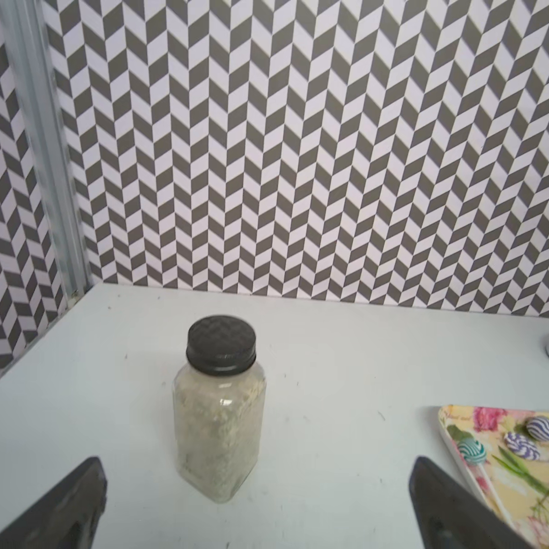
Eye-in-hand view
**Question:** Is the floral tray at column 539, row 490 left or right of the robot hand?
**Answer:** right

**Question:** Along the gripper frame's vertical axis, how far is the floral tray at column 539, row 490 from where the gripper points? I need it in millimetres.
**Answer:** 151 down

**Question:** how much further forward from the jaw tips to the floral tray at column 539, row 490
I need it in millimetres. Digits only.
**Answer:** 81

